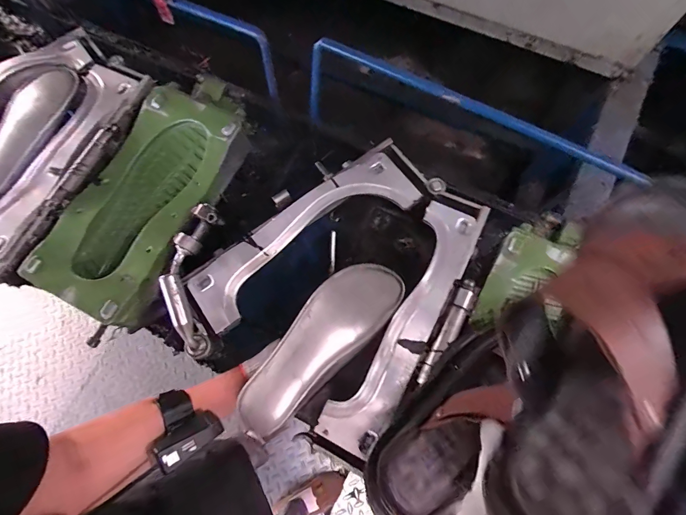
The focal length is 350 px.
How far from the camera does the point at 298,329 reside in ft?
1.49

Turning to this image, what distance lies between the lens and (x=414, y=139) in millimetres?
1414

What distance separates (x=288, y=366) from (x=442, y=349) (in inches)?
7.67

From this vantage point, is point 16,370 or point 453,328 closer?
point 453,328

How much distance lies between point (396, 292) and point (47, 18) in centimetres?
99.8

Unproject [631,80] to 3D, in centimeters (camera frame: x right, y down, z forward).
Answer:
(67.5, -41.4, 82.5)

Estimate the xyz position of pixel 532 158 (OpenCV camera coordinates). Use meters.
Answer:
(0.695, -0.361, 1.292)

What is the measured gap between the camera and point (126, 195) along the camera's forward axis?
1.824ft

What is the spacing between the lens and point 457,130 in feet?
4.46

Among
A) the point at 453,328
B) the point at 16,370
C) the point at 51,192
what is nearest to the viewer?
the point at 453,328

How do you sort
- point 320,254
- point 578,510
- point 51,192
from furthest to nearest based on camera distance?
point 320,254
point 51,192
point 578,510

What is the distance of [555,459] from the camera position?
0.25 m

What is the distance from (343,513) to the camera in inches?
42.60

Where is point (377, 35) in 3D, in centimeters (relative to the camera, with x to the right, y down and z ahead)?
(10.2, -64.9, 103.5)

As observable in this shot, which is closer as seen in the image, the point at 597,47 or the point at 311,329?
the point at 311,329

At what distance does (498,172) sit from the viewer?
4.554 feet

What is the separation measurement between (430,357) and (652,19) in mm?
882

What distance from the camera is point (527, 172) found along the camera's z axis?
51.86 inches

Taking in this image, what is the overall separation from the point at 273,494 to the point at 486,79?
1.39 metres

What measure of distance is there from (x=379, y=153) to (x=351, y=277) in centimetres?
20.8

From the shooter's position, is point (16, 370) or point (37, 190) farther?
point (16, 370)

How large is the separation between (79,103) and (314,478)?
1.14m

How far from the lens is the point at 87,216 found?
1.753 ft
